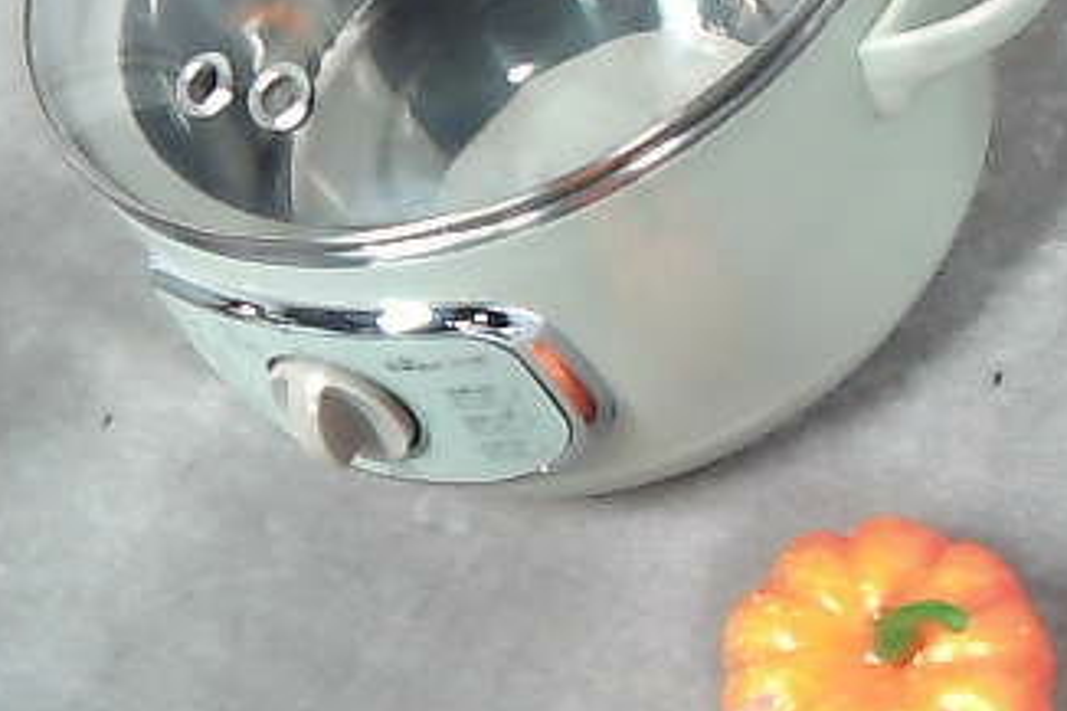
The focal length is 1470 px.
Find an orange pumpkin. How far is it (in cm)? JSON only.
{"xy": [891, 656], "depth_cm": 33.9}
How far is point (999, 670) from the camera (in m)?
0.333
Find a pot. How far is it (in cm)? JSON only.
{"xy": [512, 57], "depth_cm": 50.3}
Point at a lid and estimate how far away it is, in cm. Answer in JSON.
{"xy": [404, 57], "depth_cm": 48.7}
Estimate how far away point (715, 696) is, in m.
0.401
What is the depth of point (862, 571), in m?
0.353
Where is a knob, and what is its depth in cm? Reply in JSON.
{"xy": [345, 417], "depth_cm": 36.3}
